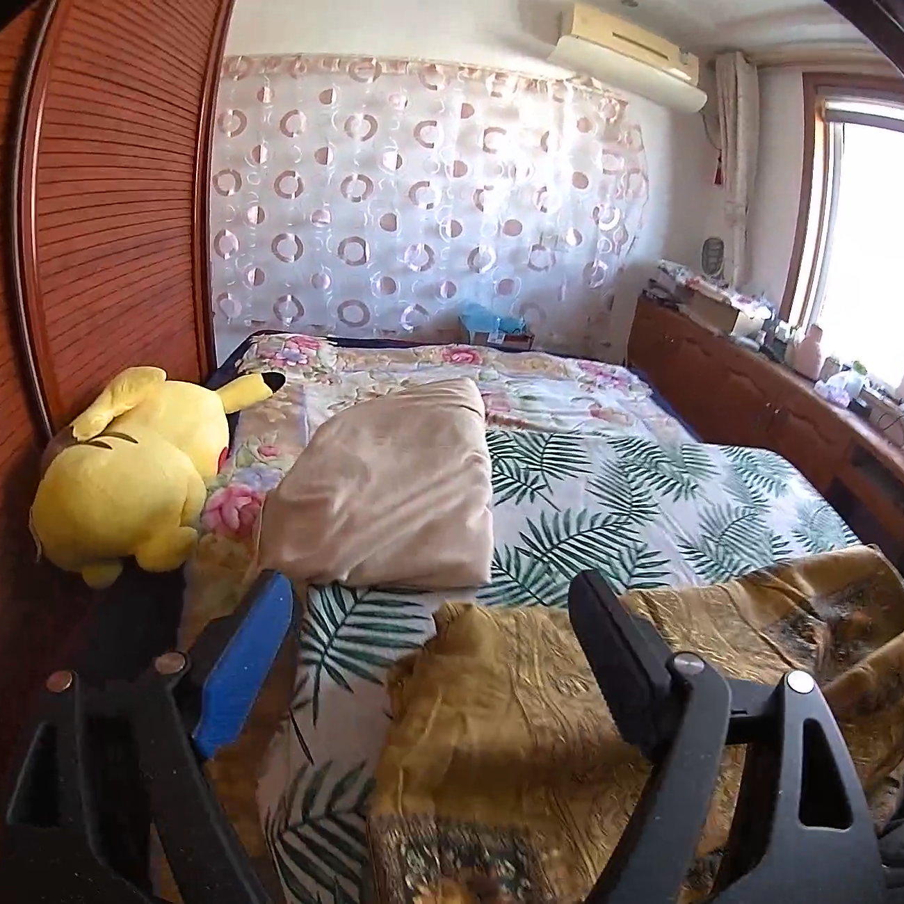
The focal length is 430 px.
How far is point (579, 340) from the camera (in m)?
2.186
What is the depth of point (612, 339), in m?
2.202
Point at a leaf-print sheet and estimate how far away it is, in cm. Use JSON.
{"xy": [603, 481], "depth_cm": 40.8}
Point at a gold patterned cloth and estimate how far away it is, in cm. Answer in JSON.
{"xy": [507, 792], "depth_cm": 13.9}
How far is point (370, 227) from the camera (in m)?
1.769
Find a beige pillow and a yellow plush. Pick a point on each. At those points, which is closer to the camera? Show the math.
Beige pillow: at (383, 500), depth ≈ 31.3 cm
Yellow plush: at (120, 487), depth ≈ 40.7 cm
Comparison: 31.3 < 40.7
Answer: beige pillow
